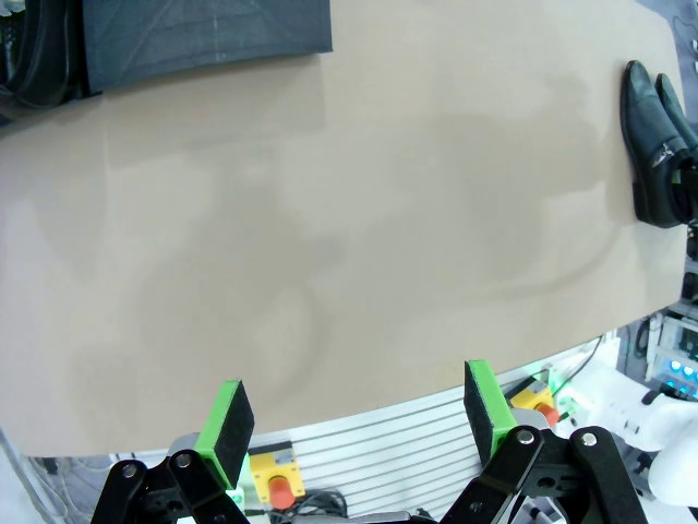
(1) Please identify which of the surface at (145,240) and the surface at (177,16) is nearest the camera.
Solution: The surface at (177,16)
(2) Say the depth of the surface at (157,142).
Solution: 33.6 centimeters
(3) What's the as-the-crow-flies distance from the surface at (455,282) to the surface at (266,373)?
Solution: 24.1 centimeters
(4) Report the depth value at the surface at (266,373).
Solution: 41.5 centimeters
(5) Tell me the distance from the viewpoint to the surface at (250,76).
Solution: 34.8 centimeters
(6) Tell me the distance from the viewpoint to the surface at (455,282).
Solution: 45.8 centimeters
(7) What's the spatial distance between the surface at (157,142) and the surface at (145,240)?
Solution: 9.6 centimeters
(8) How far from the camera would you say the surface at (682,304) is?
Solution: 198.9 centimeters
